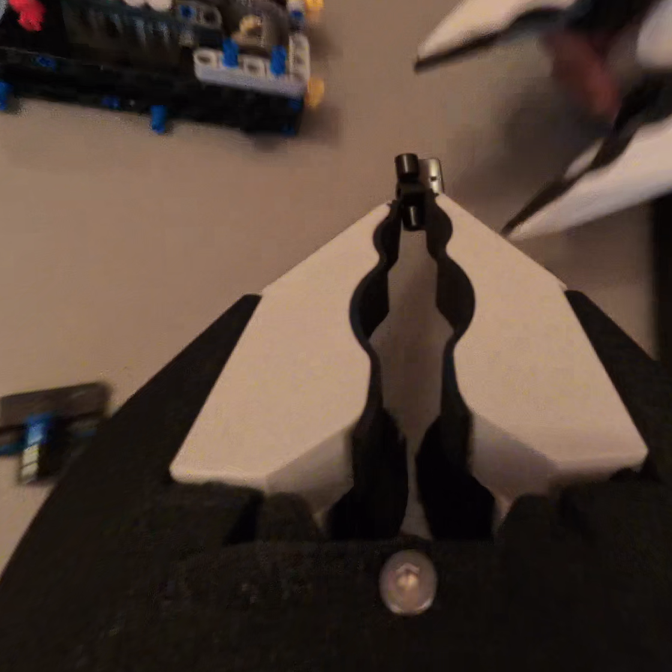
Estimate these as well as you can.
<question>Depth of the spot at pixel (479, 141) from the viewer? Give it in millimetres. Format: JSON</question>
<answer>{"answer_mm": 223}</answer>
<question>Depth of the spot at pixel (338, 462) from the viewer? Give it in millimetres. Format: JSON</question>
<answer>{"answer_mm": 74}</answer>
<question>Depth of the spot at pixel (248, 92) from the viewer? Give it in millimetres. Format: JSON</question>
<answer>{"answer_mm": 175}</answer>
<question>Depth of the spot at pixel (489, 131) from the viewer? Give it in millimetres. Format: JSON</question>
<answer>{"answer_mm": 227}</answer>
